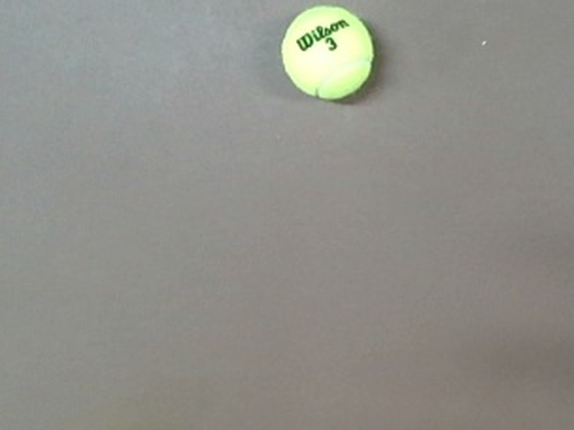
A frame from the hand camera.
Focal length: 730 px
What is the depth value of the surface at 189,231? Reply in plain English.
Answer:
Around 650 millimeters.
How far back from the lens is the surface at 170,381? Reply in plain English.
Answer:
671 millimeters.
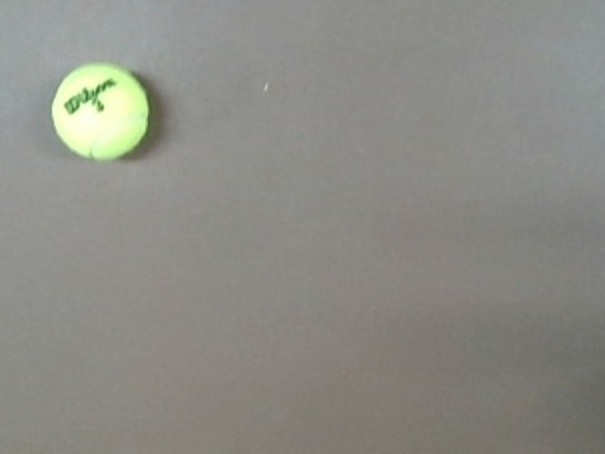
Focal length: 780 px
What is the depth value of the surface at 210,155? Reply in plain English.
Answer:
Around 605 millimeters.
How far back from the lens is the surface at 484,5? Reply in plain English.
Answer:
591 millimeters.
